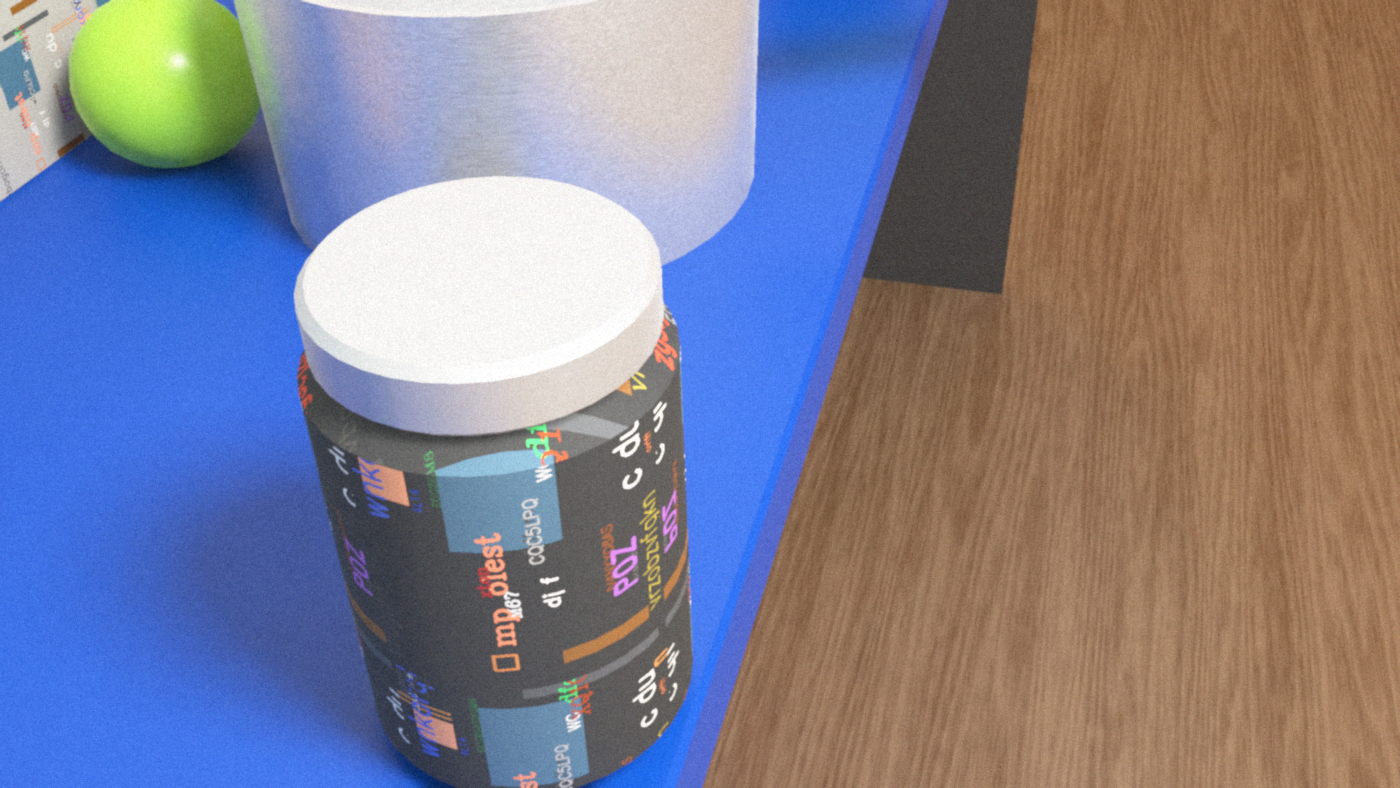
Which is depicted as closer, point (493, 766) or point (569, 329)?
point (569, 329)

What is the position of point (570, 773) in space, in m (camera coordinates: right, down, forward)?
(-0.027, 0.078, 0.306)

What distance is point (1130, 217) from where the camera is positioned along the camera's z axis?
216.1 centimetres

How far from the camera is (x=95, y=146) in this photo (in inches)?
21.57

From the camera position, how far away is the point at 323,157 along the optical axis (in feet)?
1.470

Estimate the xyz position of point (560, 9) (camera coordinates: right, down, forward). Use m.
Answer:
(-0.038, -0.105, 0.405)

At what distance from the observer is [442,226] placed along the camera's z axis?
0.916 ft

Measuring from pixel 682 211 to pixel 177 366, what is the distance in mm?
160

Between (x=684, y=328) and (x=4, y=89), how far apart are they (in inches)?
10.11

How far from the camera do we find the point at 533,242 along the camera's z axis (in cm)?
27.4

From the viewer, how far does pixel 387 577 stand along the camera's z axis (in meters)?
0.276

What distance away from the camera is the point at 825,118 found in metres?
0.551

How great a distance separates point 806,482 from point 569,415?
1476 mm

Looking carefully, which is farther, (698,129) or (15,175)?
(15,175)

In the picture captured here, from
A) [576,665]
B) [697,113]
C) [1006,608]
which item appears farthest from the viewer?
[1006,608]

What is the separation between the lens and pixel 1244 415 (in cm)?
179.9

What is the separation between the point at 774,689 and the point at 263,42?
1.133m
